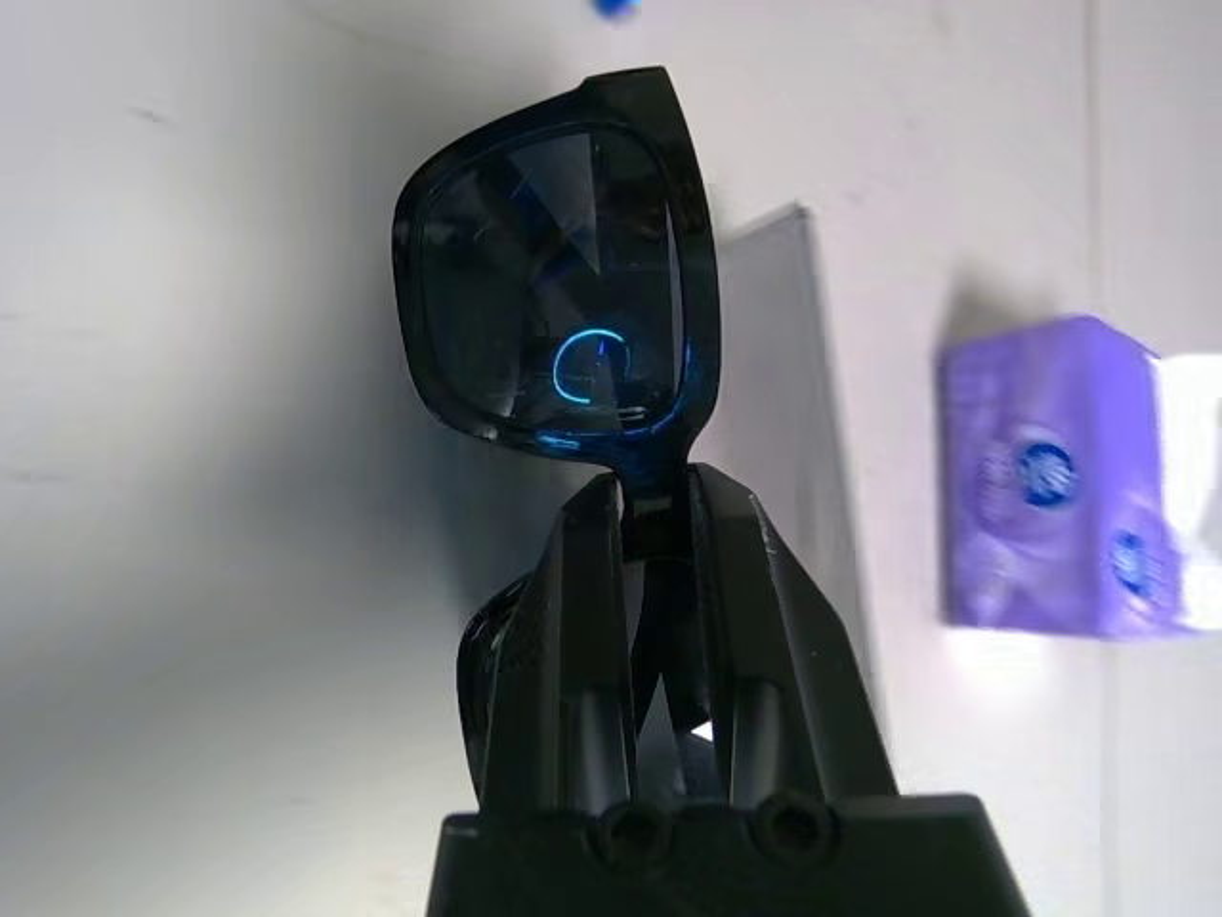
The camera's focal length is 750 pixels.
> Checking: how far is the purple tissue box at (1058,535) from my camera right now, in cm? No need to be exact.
27 cm.
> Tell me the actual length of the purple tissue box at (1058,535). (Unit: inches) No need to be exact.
5 in.
